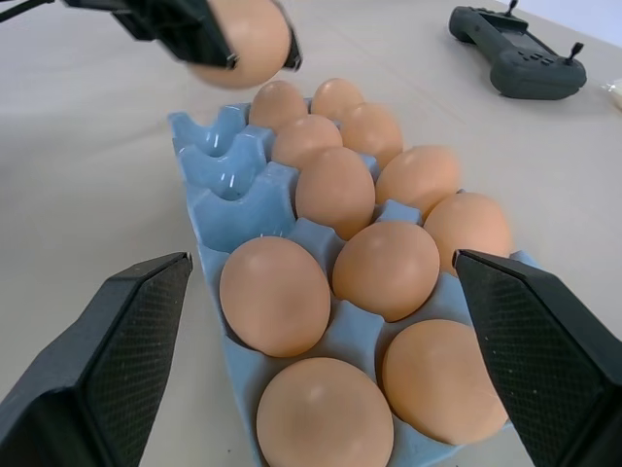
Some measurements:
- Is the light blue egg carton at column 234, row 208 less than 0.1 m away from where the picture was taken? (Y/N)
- N
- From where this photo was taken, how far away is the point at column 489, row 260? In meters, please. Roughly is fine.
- 0.09 m
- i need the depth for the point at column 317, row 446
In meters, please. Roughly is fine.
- 0.11 m
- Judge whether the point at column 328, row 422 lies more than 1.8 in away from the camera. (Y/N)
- Y
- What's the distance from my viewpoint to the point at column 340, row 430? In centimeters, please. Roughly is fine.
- 11 cm
